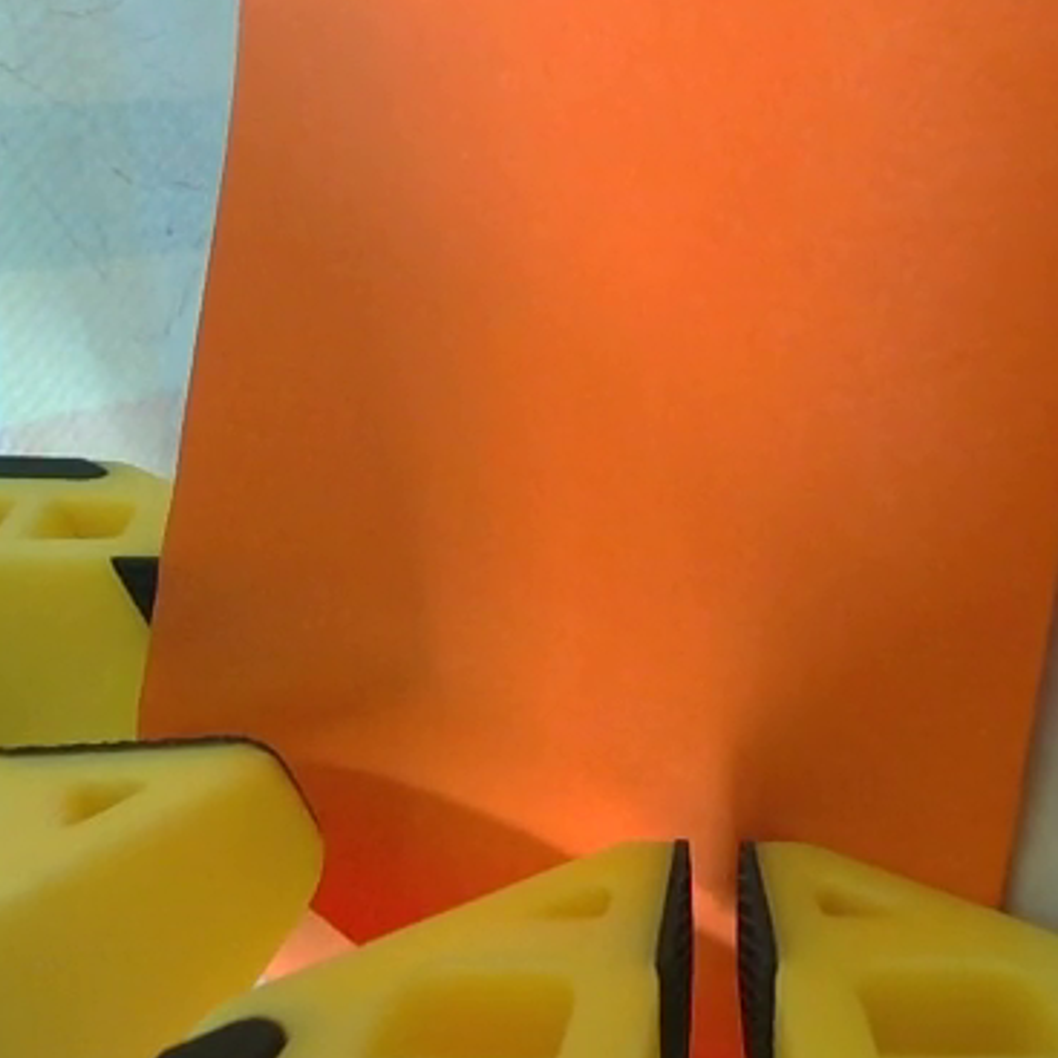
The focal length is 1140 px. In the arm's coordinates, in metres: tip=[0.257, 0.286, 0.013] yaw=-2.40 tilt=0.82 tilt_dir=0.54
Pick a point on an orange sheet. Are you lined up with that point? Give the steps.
Orange sheet: pixel (684, 119)
Going straight down, the gripper lands at: (716, 898)
Offset right in the image ≈ -0.004 m
Offset up in the image ≈ 0.061 m
Image right, in the arm's axes = (cos(yaw), sin(yaw)) = (cos(-2.40), sin(-2.40)) = (-0.737, -0.675)
Image up, in the arm's axes = (-sin(yaw), cos(yaw)) = (0.675, -0.737)
Move = offset right · image right + offset up · image up = -0.004 · (-0.737, -0.675) + 0.061 · (0.675, -0.737) = (0.044, -0.042) m
New position = tip + move = (0.257, 0.286) + (0.044, -0.042) = (0.301, 0.244) m
Length of the move = √(0.044² + (-0.042)²) = 0.061 m
Lined up (within 0.02 m)? 0.061 ≥ 0.02, so no
